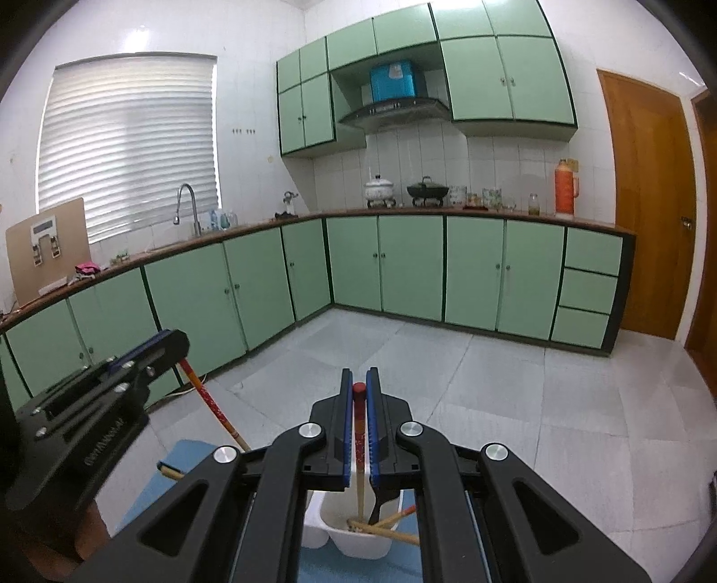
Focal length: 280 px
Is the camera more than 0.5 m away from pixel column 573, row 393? yes
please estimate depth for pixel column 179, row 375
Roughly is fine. 1.3 m
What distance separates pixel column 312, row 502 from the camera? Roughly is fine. 0.2 m
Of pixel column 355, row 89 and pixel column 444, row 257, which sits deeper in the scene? pixel column 355, row 89
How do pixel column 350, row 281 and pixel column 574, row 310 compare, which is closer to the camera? pixel column 574, row 310
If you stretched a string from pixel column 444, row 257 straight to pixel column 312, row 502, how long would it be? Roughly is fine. 1.6 m
